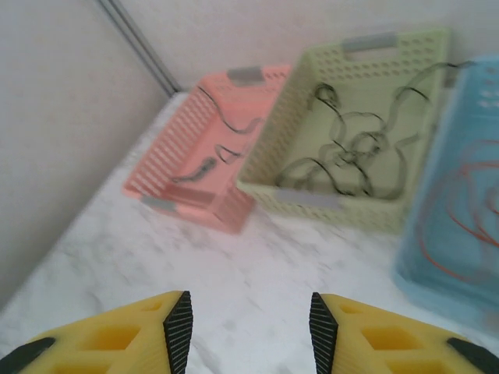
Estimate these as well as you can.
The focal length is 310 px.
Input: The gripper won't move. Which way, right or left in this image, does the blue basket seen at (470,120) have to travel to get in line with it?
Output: Left
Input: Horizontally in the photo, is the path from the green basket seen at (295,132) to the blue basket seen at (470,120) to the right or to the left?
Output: Right
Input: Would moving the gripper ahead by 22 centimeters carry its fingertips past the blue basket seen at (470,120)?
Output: No
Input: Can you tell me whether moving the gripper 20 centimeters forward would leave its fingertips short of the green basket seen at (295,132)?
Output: Yes
